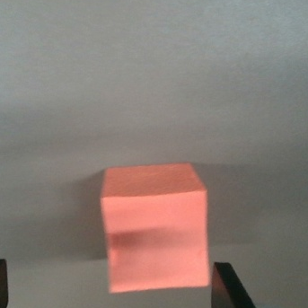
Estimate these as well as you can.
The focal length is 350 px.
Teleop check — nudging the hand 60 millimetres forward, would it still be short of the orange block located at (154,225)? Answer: No.
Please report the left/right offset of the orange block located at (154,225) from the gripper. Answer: 22 millimetres right.
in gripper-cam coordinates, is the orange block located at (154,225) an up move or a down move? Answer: Up.
